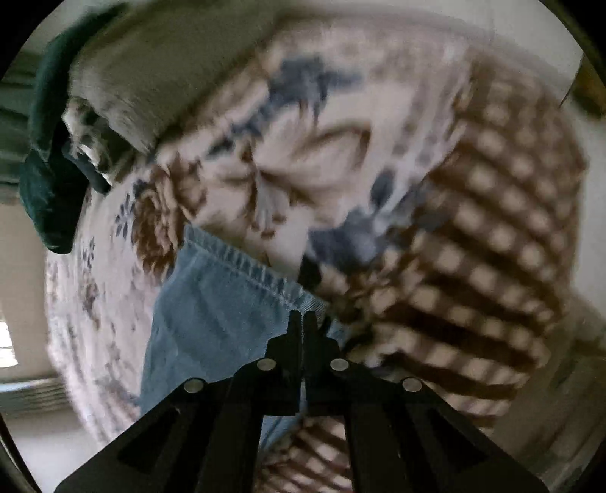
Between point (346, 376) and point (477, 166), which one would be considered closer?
point (346, 376)

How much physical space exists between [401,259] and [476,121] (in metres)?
0.117

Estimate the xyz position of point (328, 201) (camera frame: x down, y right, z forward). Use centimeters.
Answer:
(-3.4, 1.6, 13.4)

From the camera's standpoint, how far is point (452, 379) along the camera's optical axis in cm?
9.9

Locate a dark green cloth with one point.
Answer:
[49, 170]

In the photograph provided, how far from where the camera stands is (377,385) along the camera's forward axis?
0.210ft

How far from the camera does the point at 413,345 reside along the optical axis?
4.32 inches

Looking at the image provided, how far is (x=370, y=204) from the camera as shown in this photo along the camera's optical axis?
4.89 inches

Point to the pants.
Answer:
(242, 273)

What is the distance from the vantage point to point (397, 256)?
0.118 metres

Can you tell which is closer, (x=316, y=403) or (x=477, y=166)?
(x=316, y=403)

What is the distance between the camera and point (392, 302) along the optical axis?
0.117m

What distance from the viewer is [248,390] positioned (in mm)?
62

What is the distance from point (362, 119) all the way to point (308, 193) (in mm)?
64

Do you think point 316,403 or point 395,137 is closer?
point 316,403

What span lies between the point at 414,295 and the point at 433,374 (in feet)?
0.160

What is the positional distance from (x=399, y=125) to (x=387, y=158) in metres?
0.028

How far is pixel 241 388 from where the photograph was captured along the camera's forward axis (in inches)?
2.50

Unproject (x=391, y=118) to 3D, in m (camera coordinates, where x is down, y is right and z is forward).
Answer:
(-0.092, 0.060, 0.124)
